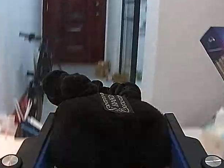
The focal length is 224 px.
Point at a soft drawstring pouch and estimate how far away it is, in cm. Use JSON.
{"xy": [108, 134], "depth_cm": 9.1}
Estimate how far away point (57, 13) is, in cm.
404.4
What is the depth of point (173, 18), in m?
1.602
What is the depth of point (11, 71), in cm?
210.7
